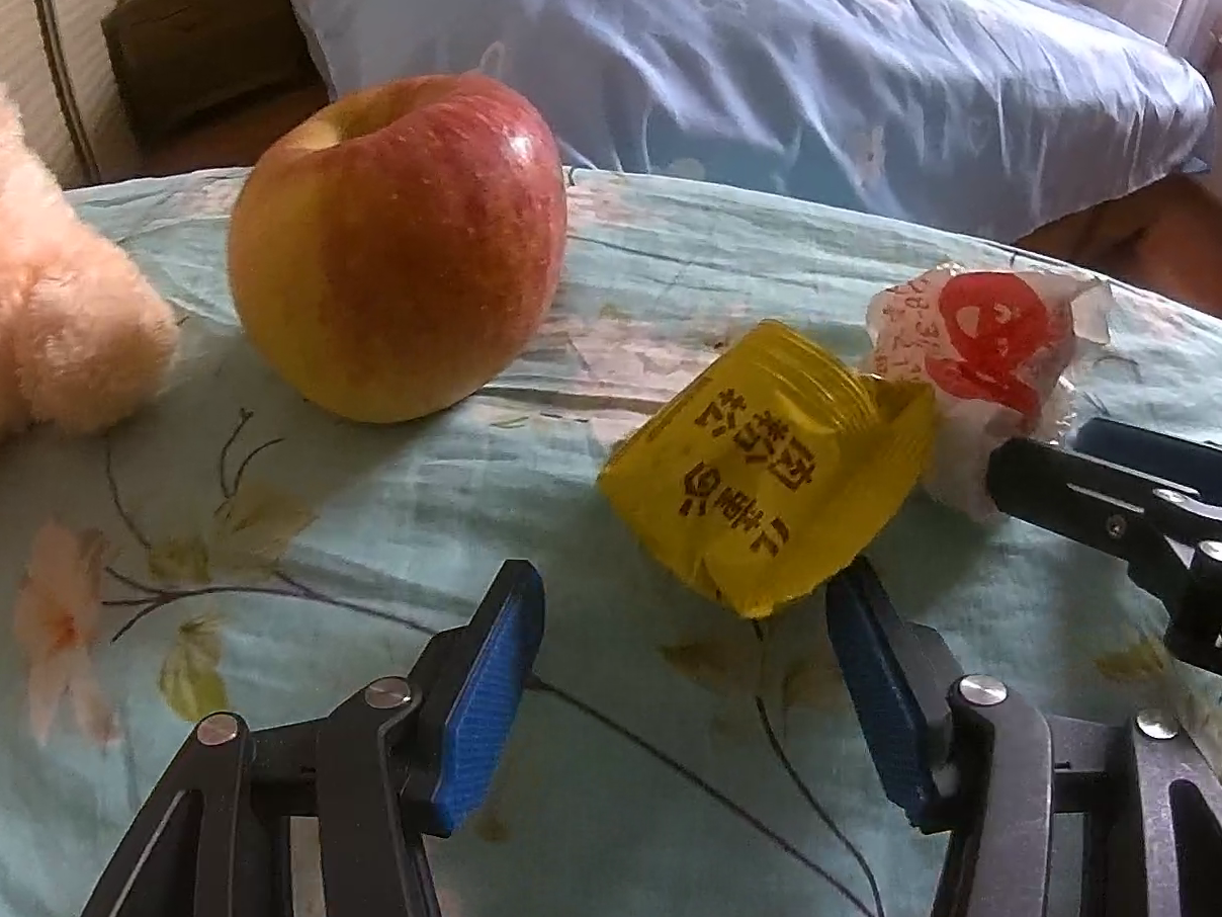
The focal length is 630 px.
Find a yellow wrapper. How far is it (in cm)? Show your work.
Location: (759, 484)
Edge pixels: (703, 372), (861, 549)
Span in pixels = √((861 - 703)² + (549 - 372)²) = 237 px
Real span ≈ 3.9 cm
Distance from the camera = focal length · real span / span in pixels = 630 · 3.9 / 237 = 10.4 cm
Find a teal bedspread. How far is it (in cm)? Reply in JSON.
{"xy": [686, 853], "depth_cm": 8.9}
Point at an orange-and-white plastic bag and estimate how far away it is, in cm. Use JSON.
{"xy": [994, 342], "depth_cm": 11.1}
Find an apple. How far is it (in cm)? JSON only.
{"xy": [400, 232], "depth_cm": 9.7}
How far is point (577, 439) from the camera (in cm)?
14.1
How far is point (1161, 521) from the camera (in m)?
0.09
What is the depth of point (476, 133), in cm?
10.8
